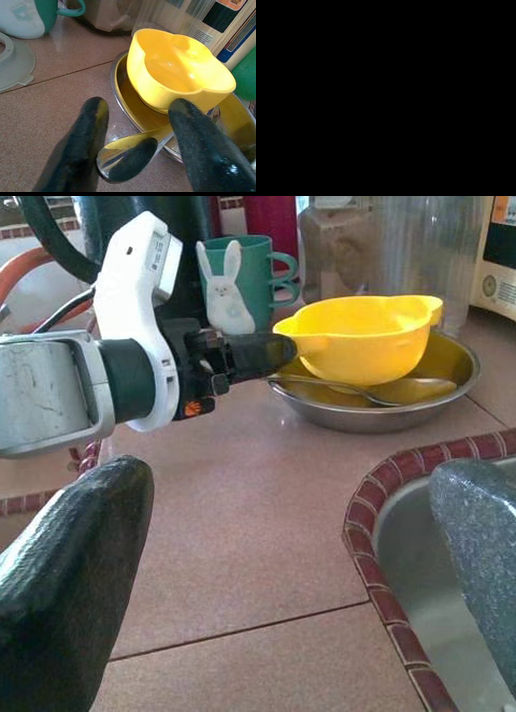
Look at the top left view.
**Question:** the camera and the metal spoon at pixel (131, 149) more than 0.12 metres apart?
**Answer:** No

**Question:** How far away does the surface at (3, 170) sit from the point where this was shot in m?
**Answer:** 0.10 metres

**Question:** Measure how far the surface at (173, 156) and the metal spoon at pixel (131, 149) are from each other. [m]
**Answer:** 0.07 metres

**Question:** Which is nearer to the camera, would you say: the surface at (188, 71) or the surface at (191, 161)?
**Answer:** The surface at (191, 161)

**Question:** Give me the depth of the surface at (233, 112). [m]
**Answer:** 0.20 metres

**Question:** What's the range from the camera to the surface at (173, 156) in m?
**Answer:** 0.13 metres

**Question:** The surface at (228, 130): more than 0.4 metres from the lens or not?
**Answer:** No

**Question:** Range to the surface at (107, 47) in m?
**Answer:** 0.24 metres

